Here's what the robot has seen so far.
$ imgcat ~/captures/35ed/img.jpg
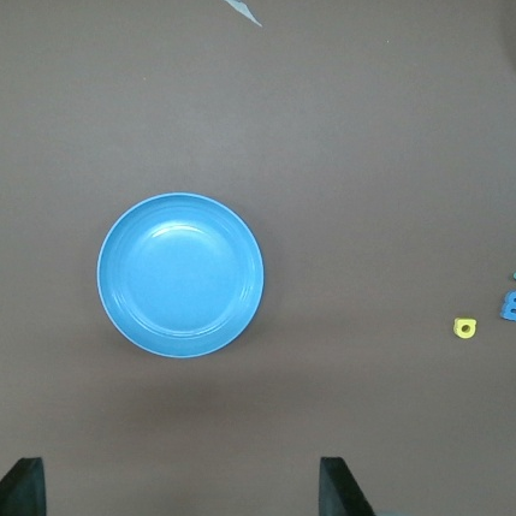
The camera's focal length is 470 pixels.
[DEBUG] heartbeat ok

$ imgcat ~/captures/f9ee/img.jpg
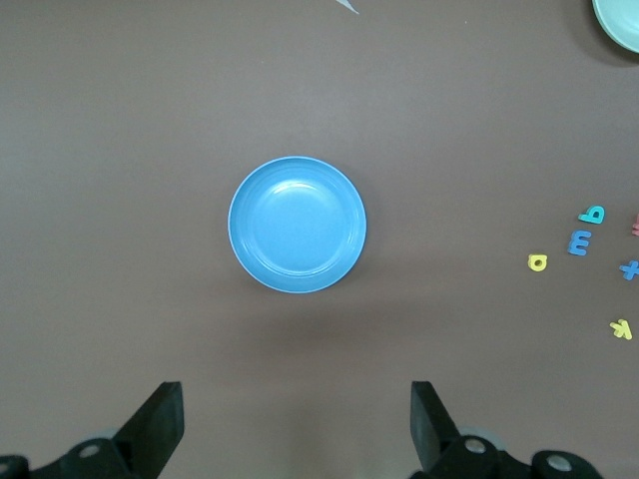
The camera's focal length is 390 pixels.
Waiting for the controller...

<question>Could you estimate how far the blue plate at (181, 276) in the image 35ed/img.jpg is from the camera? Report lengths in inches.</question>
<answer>22.5</answer>
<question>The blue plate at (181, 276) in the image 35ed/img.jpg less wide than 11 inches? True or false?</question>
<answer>true</answer>
